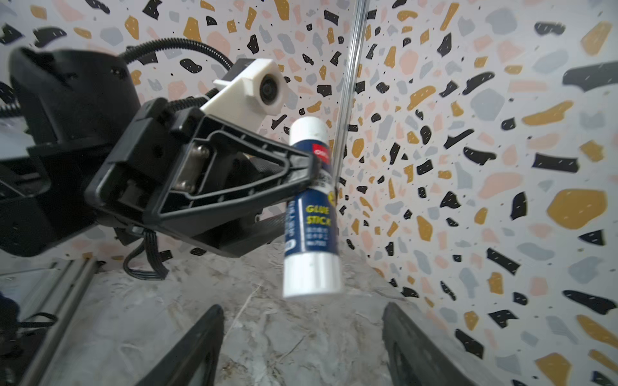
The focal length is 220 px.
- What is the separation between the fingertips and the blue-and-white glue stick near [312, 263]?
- About 25 mm.
